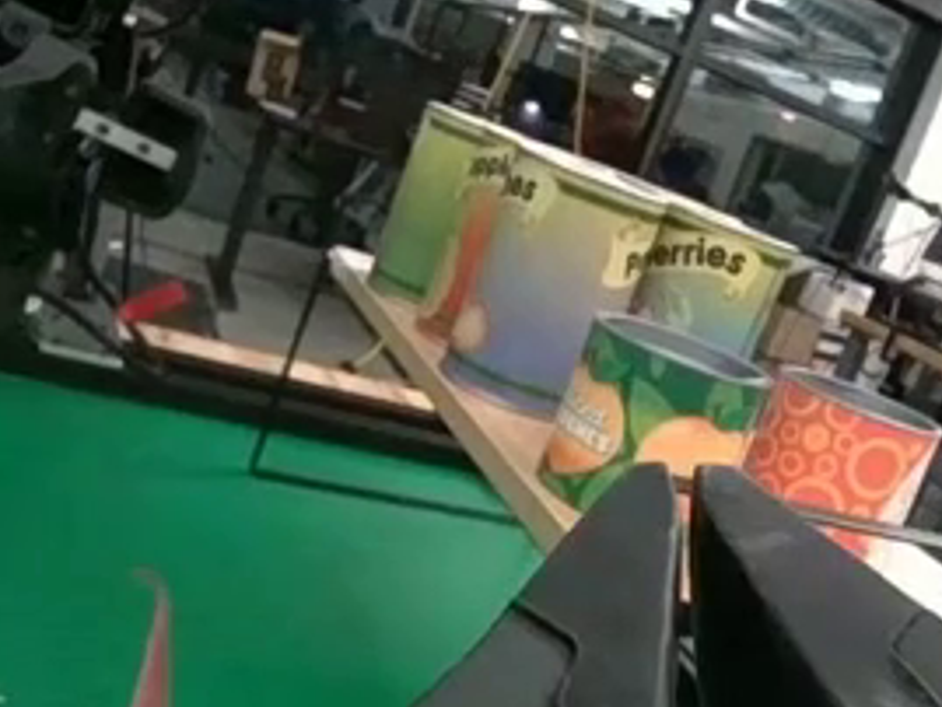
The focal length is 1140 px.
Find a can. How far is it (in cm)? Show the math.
Location: (660, 397)
Edge pixels: (566, 397), (740, 462)
Size in pixels = √((740 - 566)² + (462 - 397)²) = 186 px
Actual size ≈ 5.7 cm
Depth = focal length · actual size / size in pixels = 1140 · 5.7 / 186 = 34.9 cm
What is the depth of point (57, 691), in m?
0.407
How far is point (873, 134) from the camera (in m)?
5.276
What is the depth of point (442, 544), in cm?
67.7
